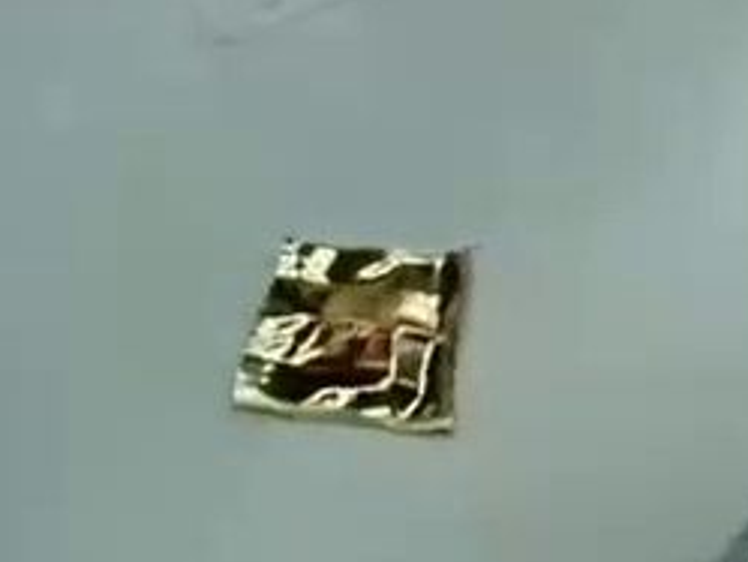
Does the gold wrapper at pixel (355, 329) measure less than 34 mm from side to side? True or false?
False
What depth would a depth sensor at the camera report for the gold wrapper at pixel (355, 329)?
The gold wrapper at pixel (355, 329) sits about 193 mm away.
